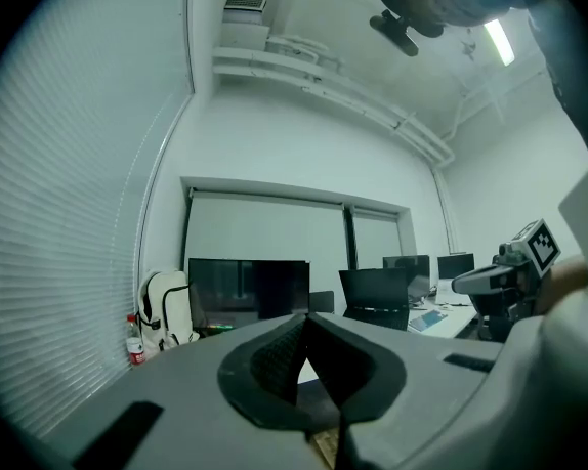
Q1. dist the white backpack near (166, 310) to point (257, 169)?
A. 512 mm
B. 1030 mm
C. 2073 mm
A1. B

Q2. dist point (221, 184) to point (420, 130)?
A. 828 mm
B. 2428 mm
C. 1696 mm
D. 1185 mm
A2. B

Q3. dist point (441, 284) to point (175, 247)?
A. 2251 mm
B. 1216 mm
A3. A

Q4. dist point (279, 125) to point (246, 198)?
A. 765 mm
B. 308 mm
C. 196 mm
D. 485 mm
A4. A

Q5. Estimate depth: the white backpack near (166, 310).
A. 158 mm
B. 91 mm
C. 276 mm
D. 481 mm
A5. D

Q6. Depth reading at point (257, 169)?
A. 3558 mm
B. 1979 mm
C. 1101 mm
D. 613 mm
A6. C

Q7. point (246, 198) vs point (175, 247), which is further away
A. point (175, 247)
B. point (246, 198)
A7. B

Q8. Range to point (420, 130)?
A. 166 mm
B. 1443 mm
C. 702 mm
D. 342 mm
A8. B

